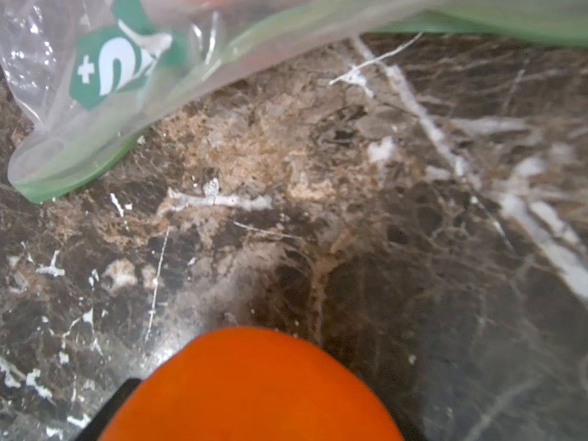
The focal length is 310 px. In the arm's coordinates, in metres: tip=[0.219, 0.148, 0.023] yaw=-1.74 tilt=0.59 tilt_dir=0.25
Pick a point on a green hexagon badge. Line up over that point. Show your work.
Green hexagon badge: pixel (117, 66)
Spot straight below the gripper: (263, 372)
Gap right in the image ≈ -0.058 m
Gap up in the image ≈ 0.109 m
Image right, in the arm's axes = (cos(yaw), sin(yaw)) = (cos(-1.74), sin(-1.74)) = (-0.168, -0.986)
Image up, in the arm's axes = (-sin(yaw), cos(yaw)) = (0.986, -0.168)
Move = gap right × image right + gap up × image up = -0.058 × (-0.168, -0.986) + 0.109 × (0.986, -0.168) = (0.117, 0.039) m
Goal = tip + move = (0.219, 0.148) + (0.117, 0.039) = (0.336, 0.187) m
Length of the move = √(0.117² + 0.039²) = 0.123 m
Lined up already (within 0.02 m)? 0.123 ≥ 0.02, so no
